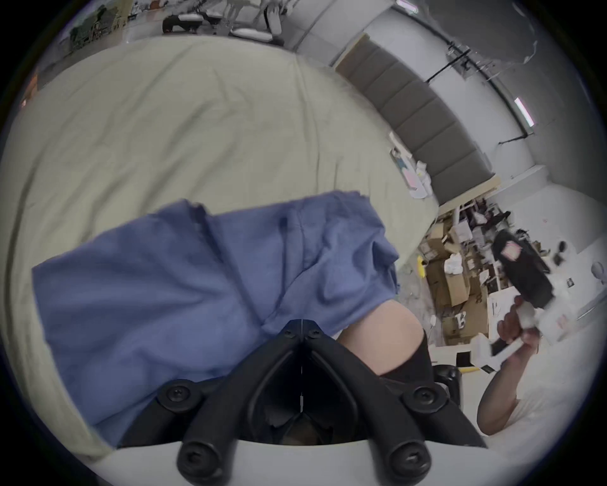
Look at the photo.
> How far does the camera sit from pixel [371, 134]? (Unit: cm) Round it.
54 cm
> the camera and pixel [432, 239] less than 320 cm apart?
yes
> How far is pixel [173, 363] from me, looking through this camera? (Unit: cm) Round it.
9 cm
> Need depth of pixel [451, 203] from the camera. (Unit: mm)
709 mm
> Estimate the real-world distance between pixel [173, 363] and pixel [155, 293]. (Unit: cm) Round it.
6 cm
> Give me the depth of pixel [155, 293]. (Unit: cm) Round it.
11 cm
